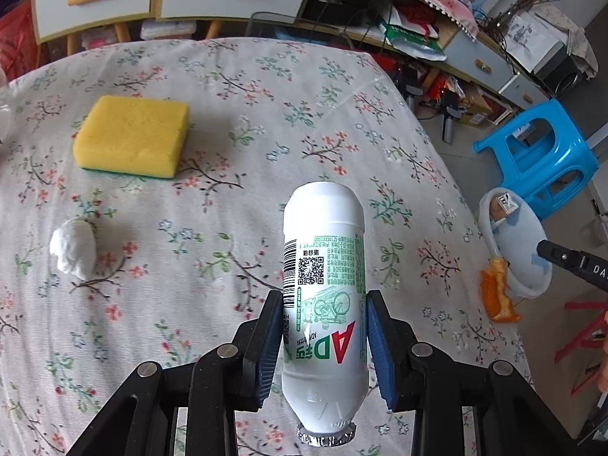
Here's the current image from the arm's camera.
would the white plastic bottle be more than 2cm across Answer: Yes.
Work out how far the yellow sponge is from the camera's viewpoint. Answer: 15.5cm.
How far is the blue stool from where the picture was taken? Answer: 100.5cm.
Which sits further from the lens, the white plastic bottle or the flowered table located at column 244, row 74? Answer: The flowered table.
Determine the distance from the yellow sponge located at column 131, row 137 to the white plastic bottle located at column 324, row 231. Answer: 16.3cm.
